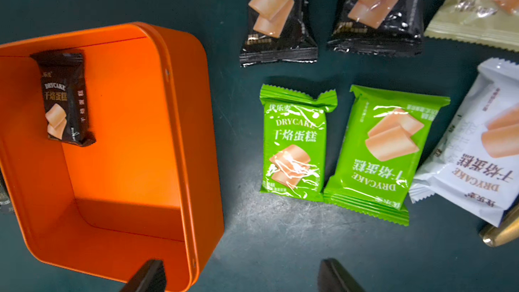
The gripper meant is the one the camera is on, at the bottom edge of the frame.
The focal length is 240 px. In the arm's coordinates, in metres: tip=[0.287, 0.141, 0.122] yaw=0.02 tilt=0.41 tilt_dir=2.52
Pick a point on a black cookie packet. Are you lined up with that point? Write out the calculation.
Black cookie packet: pixel (379, 22)
Going straight down, the gripper lands at: (280, 183)
Error right in the image ~ 0.052 m
Error up in the image ~ 0.103 m
Image right, in the arm's axes = (cos(yaw), sin(yaw)) = (cos(0.02), sin(0.02)) = (1.000, 0.020)
Image up, in the arm's axes = (-sin(yaw), cos(yaw)) = (-0.020, 1.000)
Move = error right * image right + error up * image up = 0.052 * (1.000, 0.020) + 0.103 * (-0.020, 1.000) = (0.050, 0.104) m
Target = tip + move = (0.287, 0.141) + (0.050, 0.104) = (0.337, 0.245) m
Distance to move = sqrt(0.050**2 + 0.104**2) = 0.115 m
Lined up (within 0.02 m)? 0.115 >= 0.02, so no
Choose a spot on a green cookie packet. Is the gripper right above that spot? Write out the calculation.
Green cookie packet: pixel (391, 118)
Going straight down, the gripper lands at: (280, 183)
Error right in the image ~ 0.066 m
Error up in the image ~ 0.051 m
Image right, in the arm's axes = (cos(yaw), sin(yaw)) = (cos(0.02), sin(0.02)) = (1.000, 0.020)
Image up, in the arm's axes = (-sin(yaw), cos(yaw)) = (-0.020, 1.000)
Move = error right * image right + error up * image up = 0.066 * (1.000, 0.020) + 0.051 * (-0.020, 1.000) = (0.065, 0.052) m
Target = tip + move = (0.287, 0.141) + (0.065, 0.052) = (0.352, 0.193) m
Distance to move = sqrt(0.065**2 + 0.052**2) = 0.083 m
Lined up (within 0.02 m)? 0.083 >= 0.02, so no
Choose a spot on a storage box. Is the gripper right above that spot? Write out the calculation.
Storage box: pixel (117, 202)
Going straight down, the gripper lands at: (280, 183)
Error right in the image ~ -0.177 m
Error up in the image ~ -0.049 m
Image right, in the arm's axes = (cos(yaw), sin(yaw)) = (cos(0.02), sin(0.02)) = (1.000, 0.020)
Image up, in the arm's axes = (-sin(yaw), cos(yaw)) = (-0.020, 1.000)
Move = error right * image right + error up * image up = -0.177 * (1.000, 0.020) + (-0.049) * (-0.020, 1.000) = (-0.176, -0.053) m
Target = tip + move = (0.287, 0.141) + (-0.176, -0.053) = (0.111, 0.088) m
Distance to move = sqrt((-0.176)**2 + (-0.053)**2) = 0.184 m
Lined up (within 0.02 m)? 0.184 >= 0.02, so no
